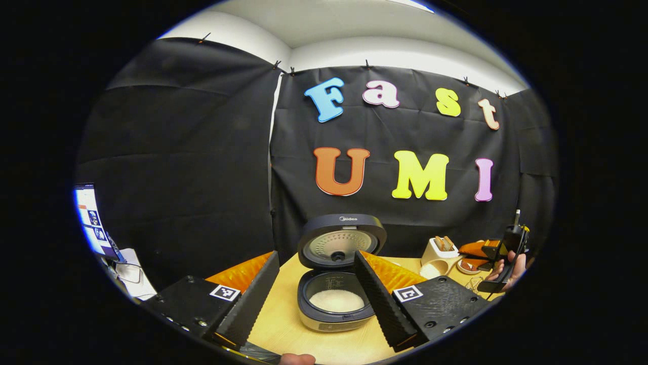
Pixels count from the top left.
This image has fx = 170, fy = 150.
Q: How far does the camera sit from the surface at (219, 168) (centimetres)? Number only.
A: 65.5
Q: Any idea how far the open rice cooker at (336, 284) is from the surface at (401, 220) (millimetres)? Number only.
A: 540
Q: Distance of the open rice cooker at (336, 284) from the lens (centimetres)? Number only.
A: 43.1
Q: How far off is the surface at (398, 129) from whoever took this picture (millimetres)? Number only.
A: 798
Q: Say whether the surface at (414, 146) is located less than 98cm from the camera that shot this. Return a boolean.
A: true
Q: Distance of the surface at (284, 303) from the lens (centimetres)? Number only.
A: 37.3
